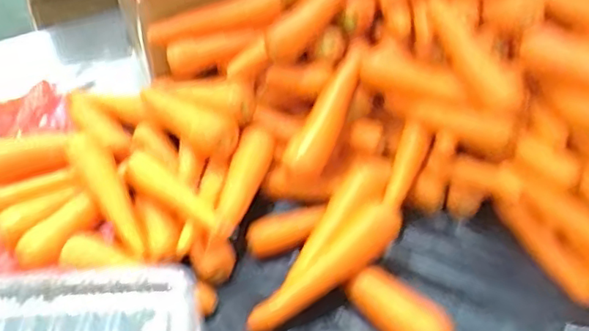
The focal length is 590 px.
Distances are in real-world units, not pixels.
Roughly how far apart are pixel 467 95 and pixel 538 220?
0.16 m

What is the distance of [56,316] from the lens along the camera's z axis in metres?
0.52

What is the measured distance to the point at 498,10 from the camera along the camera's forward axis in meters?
0.71

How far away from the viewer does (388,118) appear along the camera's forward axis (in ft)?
2.50

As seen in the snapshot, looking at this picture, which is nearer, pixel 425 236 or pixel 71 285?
pixel 71 285

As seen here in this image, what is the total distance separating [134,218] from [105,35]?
1.567 feet

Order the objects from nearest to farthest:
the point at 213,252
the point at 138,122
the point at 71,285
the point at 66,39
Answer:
the point at 71,285
the point at 213,252
the point at 138,122
the point at 66,39

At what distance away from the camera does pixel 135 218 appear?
70.8 cm

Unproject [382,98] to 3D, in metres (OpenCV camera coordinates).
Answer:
(0.117, -0.089, 0.781)

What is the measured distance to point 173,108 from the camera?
753 mm

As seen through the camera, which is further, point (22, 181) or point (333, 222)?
point (22, 181)

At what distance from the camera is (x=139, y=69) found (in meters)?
0.97

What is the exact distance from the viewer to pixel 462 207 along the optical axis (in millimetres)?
708

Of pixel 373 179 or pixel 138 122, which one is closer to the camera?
pixel 373 179

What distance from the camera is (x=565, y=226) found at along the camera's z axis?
25.33 inches

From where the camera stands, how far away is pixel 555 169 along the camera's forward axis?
63.5cm

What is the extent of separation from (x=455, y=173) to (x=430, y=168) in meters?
0.04

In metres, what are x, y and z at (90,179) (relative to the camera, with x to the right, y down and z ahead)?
(-0.243, 0.017, 0.700)

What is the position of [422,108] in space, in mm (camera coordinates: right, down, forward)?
(158, -70, 726)

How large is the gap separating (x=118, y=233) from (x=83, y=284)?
172 millimetres

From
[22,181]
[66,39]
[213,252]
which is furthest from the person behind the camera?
[66,39]

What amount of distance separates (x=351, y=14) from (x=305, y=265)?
0.35 m

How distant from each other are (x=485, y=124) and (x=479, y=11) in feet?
0.54
